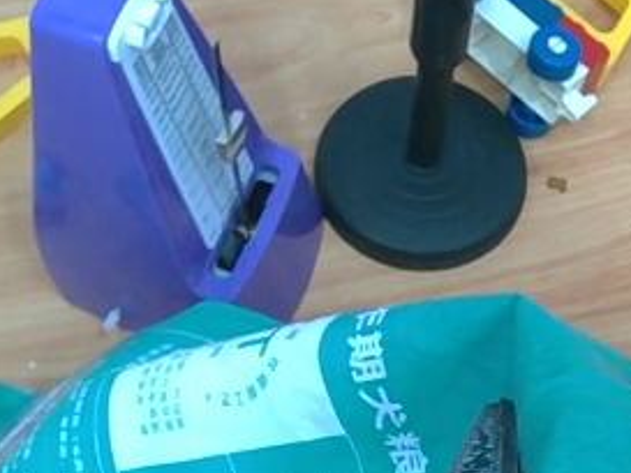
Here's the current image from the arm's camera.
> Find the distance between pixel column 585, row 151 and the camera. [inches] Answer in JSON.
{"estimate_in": 21.1}
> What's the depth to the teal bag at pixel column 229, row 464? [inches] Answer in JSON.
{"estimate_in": 7.2}
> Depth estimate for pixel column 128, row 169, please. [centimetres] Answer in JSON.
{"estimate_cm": 37.8}
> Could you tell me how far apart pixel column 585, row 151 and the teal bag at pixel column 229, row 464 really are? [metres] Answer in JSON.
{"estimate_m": 0.398}
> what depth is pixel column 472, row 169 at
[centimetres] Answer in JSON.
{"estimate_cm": 51.4}
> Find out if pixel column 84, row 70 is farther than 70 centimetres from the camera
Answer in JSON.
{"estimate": false}
